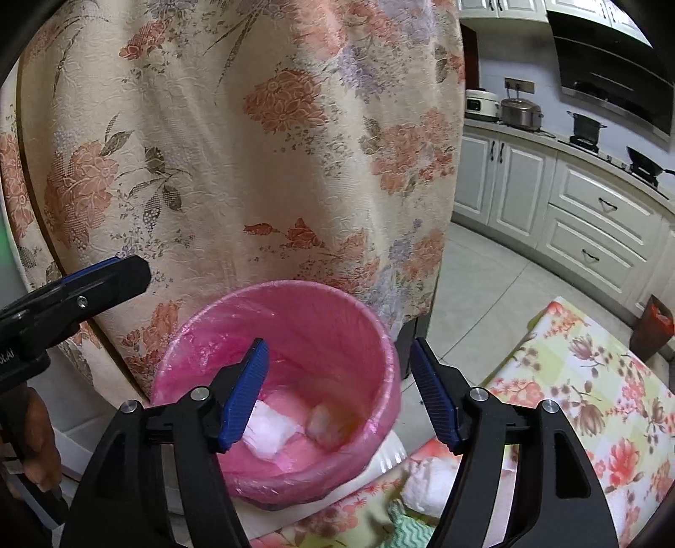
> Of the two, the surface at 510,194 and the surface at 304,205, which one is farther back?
the surface at 510,194
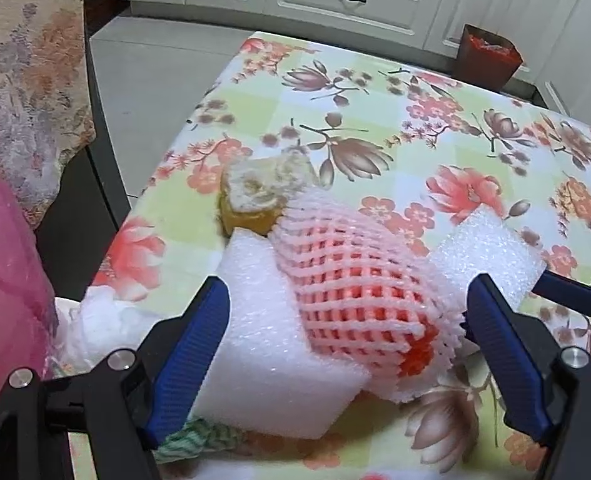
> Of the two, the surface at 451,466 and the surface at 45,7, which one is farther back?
the surface at 45,7
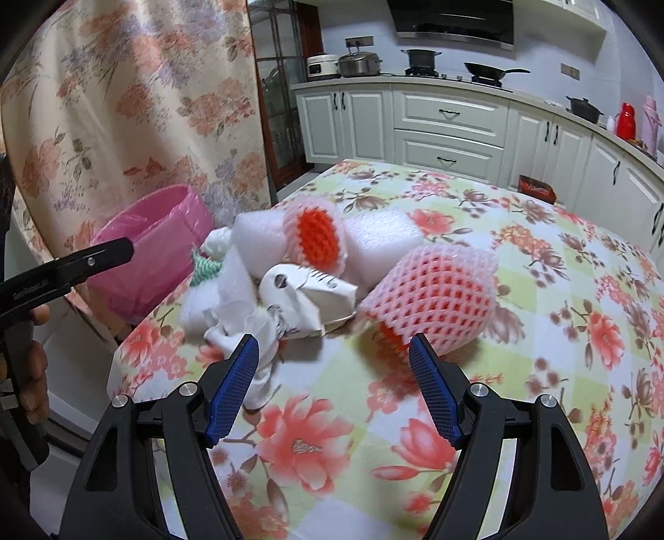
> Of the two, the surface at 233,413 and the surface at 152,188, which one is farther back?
the surface at 152,188
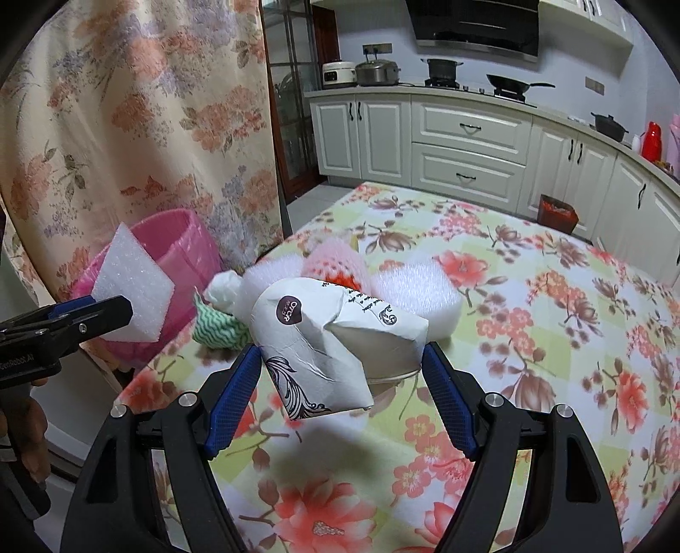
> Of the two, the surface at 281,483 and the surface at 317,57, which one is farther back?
the surface at 317,57
